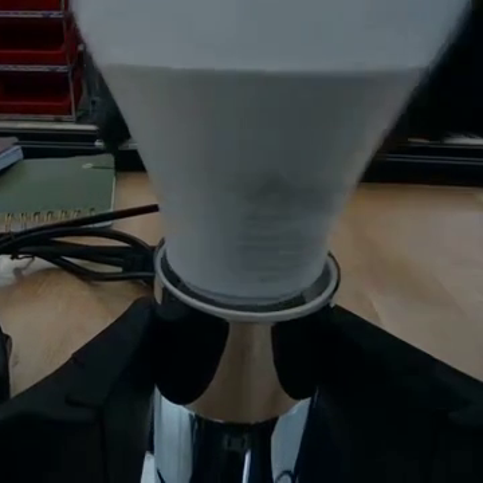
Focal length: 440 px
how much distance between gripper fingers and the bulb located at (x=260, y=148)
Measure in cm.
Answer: 6.0 cm.
